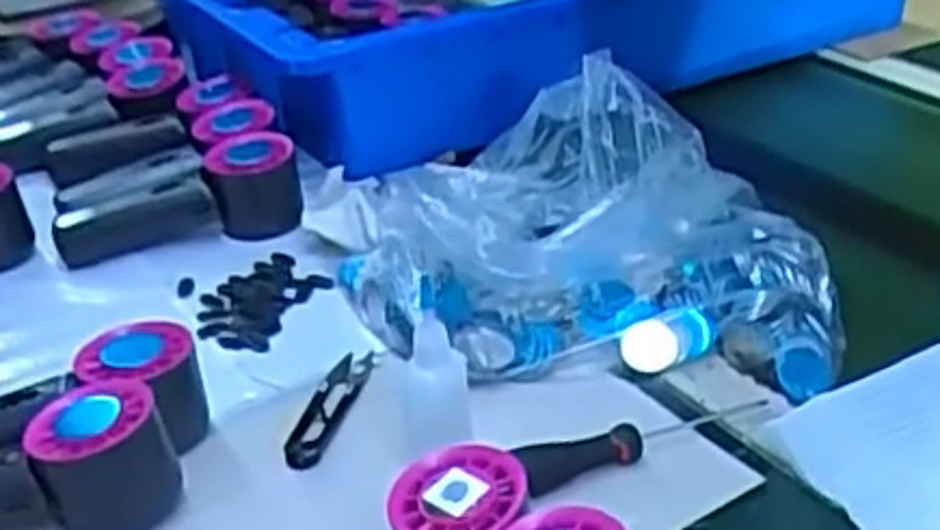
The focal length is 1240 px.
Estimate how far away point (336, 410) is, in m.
0.65
